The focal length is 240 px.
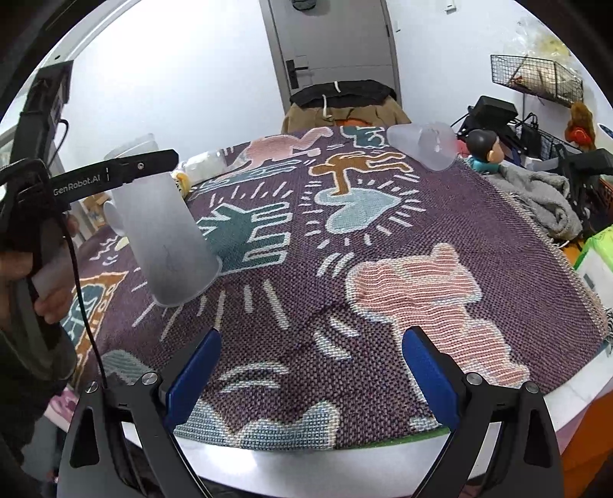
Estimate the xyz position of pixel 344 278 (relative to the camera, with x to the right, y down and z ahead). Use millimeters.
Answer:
(27, 12, 183)

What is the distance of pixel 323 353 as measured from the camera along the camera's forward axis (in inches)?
5.89

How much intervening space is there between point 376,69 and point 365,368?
1.891 metres

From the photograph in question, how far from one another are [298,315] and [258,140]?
49.5cm

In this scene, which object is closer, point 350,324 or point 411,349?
point 411,349

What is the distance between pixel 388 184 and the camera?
31.3 cm

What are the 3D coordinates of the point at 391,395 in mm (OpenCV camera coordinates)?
(49, 80, 121)

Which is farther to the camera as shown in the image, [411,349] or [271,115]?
[271,115]

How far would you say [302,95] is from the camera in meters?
0.917

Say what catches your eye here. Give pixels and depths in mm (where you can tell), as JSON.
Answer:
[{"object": "round white table", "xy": [567, 395]}, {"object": "purple woven figure-patterned tablecloth", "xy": [383, 230], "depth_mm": 236}, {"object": "cup", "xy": [169, 241], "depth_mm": 177}]

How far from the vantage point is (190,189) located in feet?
1.551

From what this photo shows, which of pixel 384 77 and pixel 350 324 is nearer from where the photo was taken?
pixel 350 324

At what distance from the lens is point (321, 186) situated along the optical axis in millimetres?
340

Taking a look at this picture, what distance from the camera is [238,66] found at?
120.1cm

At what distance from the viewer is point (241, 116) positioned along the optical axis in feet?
4.876

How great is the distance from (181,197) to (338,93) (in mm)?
1049

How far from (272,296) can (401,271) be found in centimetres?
11.0

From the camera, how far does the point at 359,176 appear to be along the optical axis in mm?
344
